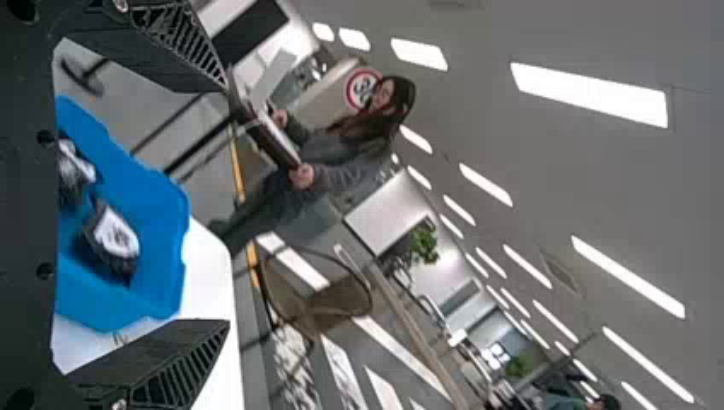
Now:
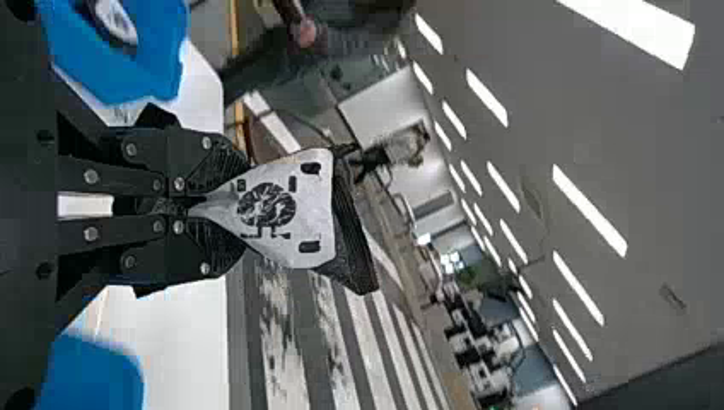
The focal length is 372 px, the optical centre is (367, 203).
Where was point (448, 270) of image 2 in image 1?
[493, 366]
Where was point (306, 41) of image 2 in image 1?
[305, 183]
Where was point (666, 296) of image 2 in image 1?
out of view
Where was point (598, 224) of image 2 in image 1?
[641, 288]
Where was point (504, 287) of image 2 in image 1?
[562, 376]
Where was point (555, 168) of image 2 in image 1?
[574, 238]
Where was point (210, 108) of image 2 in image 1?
[219, 286]
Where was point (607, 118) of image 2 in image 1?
[610, 182]
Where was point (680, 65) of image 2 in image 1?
[664, 124]
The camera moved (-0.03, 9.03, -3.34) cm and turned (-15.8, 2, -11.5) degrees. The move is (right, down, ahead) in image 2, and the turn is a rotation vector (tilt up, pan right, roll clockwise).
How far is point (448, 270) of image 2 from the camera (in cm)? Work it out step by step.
Match in image 1: (493, 366)
Lens distortion: small
Without the rotation = (493, 366) rotated by (15.8, -2, 11.5) degrees = (447, 272)
Disparity in y = 272 - 270 = 2 px, too small to triangulate
Depth by eye ≈ 789.0 cm
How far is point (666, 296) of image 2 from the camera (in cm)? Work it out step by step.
Match in image 1: out of view, so can't triangulate
Depth by eye ≈ 331.3 cm
